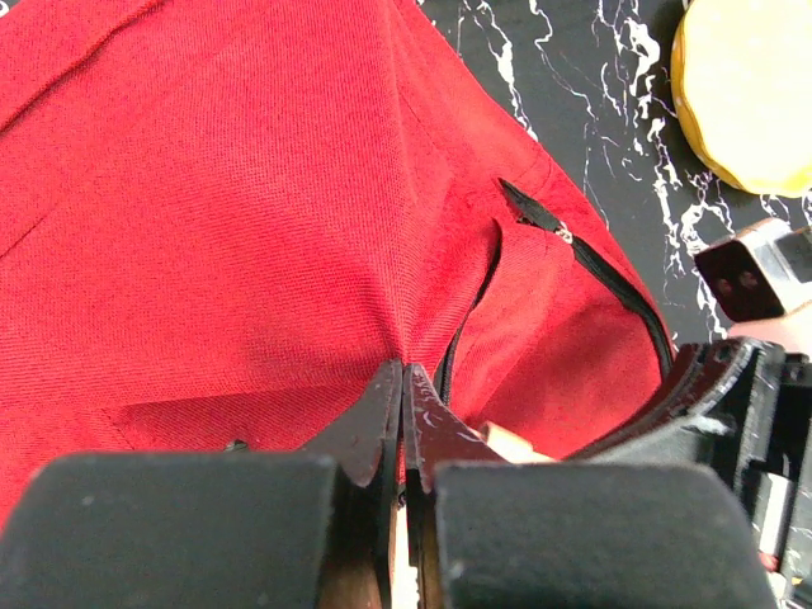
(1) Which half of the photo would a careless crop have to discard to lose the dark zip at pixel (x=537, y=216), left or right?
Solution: Right.
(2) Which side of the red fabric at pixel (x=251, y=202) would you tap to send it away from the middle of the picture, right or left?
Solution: Right.
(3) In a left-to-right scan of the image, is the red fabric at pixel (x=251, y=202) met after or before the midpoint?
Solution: Before.
